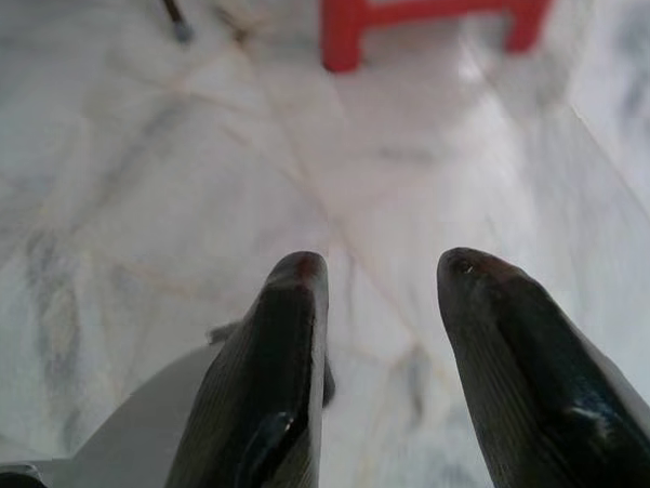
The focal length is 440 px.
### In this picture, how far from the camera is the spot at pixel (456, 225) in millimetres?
668 mm

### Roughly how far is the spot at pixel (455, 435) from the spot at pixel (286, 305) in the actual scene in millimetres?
644 mm

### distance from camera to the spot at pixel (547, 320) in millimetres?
64 mm

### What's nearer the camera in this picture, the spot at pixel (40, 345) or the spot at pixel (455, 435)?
the spot at pixel (455, 435)

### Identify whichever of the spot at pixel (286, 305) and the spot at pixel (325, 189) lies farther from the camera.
the spot at pixel (325, 189)

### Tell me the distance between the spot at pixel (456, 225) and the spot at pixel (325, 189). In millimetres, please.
212 mm

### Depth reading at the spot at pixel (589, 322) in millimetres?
633 mm

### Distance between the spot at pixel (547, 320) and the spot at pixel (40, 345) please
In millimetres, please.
848 mm

